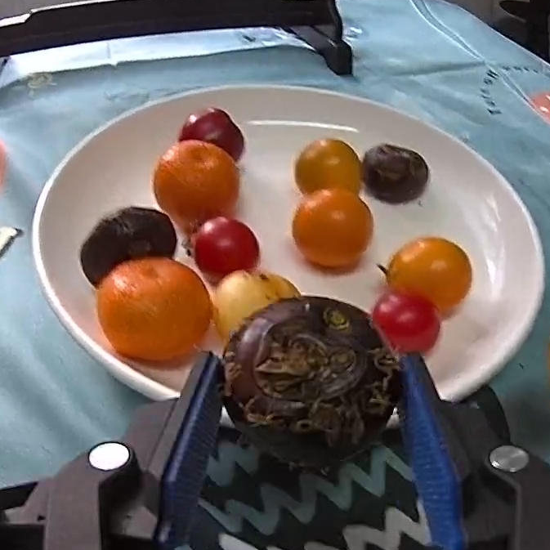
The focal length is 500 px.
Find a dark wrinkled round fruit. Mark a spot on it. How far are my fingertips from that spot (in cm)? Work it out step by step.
Where the fingertips would meet: pixel (306, 365), depth: about 13.1 cm
Dark wrinkled round fruit: pixel (314, 385), depth: about 10.6 cm
Forward = object depth - fingertip depth = 10.6 - 13.1 = -2.5 cm
Right of the fingertips: about 0.2 cm
Down from the fingertips: about -0.2 cm
Straight-line distance = sqrt(forward^2 + right^2 + down^2) = sqrt((-2.5)^2 + 0.2^2 + (-0.2)^2) = 2.5 cm
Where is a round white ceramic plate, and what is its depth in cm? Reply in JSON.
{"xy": [468, 204], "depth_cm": 29.4}
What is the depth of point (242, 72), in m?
0.428
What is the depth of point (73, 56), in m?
0.440
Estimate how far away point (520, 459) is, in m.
0.075
